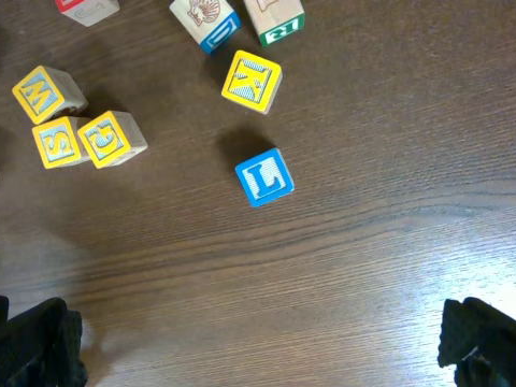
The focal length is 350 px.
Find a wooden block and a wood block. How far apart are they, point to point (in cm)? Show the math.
Wooden block: at (49, 97), depth: about 24.0 cm
Wood block: at (112, 139), depth: about 23.8 cm
Gap in the image plane: about 5.3 cm
Depth gap = 24.0 - 23.8 = 0.2 cm
Straight-line distance = sqrt(gap in the image plane^2 + depth gap^2) = sqrt(5.3^2 + 0.2^2) = 5.3 cm
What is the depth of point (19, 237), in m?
0.30
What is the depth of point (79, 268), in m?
0.29
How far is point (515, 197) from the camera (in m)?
0.24
